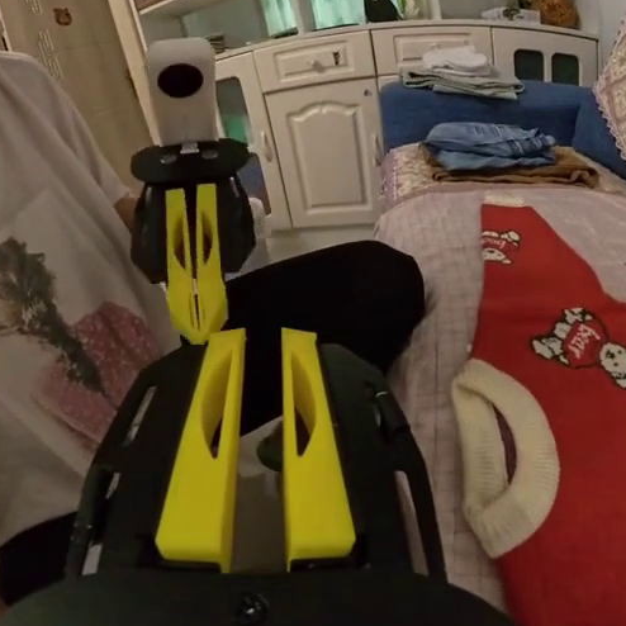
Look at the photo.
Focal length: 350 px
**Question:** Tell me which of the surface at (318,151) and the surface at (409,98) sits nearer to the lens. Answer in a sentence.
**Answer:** The closer one is the surface at (409,98).

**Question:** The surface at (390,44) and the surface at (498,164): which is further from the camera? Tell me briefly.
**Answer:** Looks like the surface at (390,44).

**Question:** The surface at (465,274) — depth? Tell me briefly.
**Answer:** Somewhere near 53.2 centimeters.

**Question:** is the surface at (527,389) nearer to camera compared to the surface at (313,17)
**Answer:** yes

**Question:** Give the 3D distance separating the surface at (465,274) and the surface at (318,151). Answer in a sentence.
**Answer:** It's about 146.0 centimeters.

